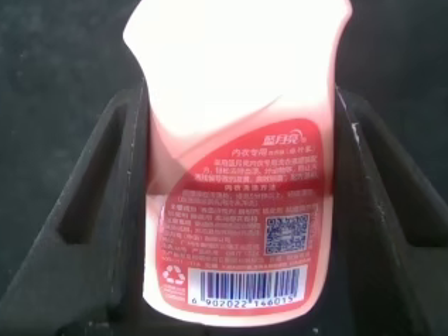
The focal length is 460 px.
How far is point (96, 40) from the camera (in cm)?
12.4
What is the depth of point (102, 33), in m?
0.124
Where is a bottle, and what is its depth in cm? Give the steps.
Pixel: (235, 26)
Endpoints: (149, 94), (334, 94)
Apparent size = 334 − 149 = 185 px
True size ≈ 4.2 cm
Depth = focal length × true size / apparent size = 460 × 4.2 / 185 = 10.4 cm
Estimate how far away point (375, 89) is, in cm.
13.0
